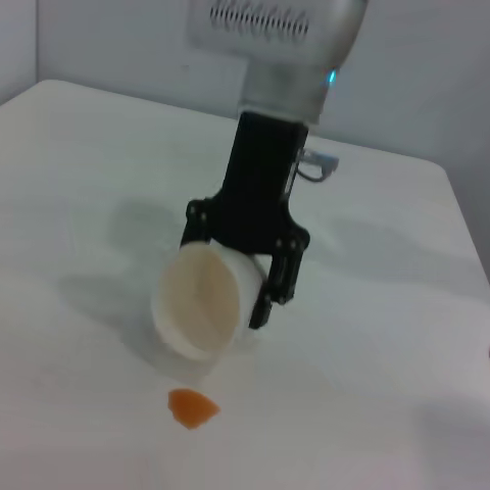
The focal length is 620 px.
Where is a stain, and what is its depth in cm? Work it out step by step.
Position in the image: (191, 407)
Endpoints: (169, 393), (207, 420)
Apparent size = √((207 − 169)² + (420 − 393)²) = 47 px
True size ≈ 3.1 cm
Distance = focal length × true size ÷ apparent size = 620 × 3.1 ÷ 47 = 40.9 cm
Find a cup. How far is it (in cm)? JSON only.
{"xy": [199, 300], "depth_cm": 43.5}
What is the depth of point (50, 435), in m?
0.370
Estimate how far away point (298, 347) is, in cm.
48.0
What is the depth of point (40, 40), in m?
0.919
